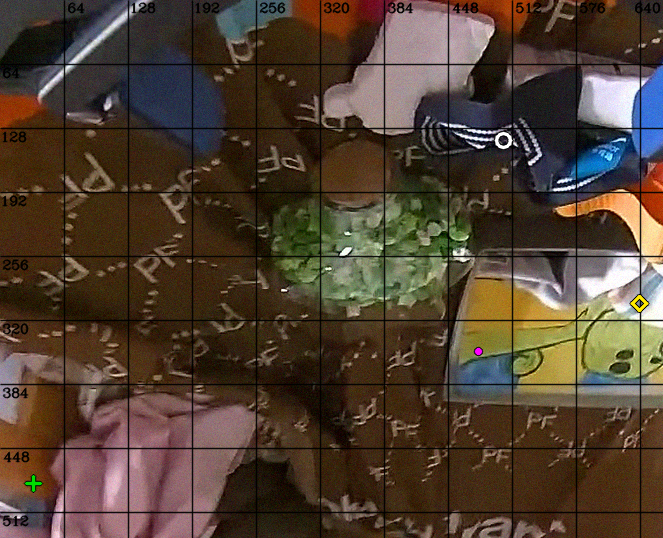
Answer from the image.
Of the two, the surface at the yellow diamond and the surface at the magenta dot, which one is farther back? the surface at the magenta dot
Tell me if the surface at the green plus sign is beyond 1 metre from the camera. no
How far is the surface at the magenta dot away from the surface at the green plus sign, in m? 0.446 metres
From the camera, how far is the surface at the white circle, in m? 0.328 metres
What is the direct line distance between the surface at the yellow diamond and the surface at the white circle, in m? 0.268 metres
